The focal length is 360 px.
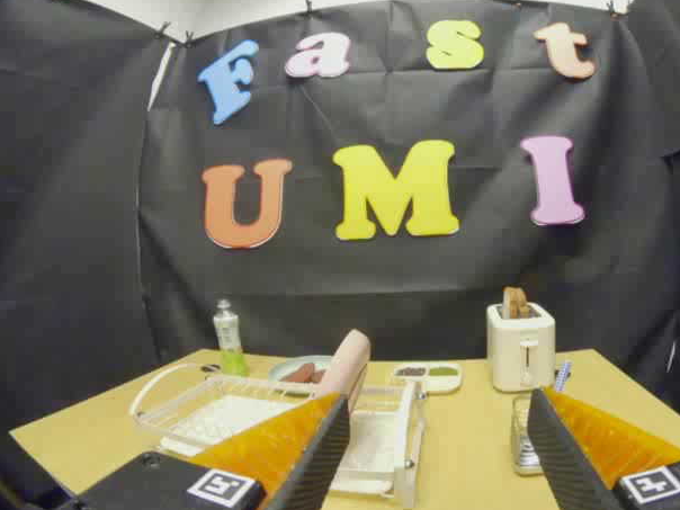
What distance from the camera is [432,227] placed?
38.76 inches

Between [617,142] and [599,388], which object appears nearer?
[599,388]

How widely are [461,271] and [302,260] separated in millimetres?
461

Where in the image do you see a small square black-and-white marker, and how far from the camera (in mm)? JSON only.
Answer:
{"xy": [222, 488], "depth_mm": 68}

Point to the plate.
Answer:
(347,365)

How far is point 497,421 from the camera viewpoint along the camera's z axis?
1.653 ft

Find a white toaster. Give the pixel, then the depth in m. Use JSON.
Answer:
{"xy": [520, 347], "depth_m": 0.592}

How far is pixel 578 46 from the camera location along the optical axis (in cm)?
83.9

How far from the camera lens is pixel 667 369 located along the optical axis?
754 millimetres

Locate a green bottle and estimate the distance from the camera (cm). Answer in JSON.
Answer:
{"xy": [230, 337], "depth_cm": 83.3}

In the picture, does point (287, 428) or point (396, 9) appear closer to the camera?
point (287, 428)

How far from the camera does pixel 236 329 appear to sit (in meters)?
0.849

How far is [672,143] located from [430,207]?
2.695 ft

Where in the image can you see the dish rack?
(386, 454)

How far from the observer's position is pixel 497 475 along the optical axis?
0.351m

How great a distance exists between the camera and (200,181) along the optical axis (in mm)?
1167

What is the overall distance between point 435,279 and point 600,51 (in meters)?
1.092

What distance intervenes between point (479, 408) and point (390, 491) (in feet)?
0.978

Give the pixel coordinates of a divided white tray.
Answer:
[428,375]

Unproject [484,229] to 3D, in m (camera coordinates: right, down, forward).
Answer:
(0.396, -0.084, 0.945)

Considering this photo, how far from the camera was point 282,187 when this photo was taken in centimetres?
109.8

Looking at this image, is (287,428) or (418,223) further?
(418,223)

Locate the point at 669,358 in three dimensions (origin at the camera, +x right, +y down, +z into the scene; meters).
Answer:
(1.022, 0.402, 0.755)
